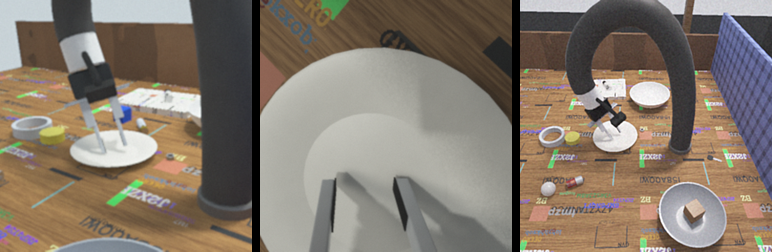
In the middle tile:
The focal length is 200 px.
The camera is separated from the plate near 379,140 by 0.134m.
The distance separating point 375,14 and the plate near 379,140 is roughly 0.082m.
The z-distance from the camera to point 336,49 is 0.134m.
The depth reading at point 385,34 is 0.131m.
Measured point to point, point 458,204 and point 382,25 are 0.122m apart.
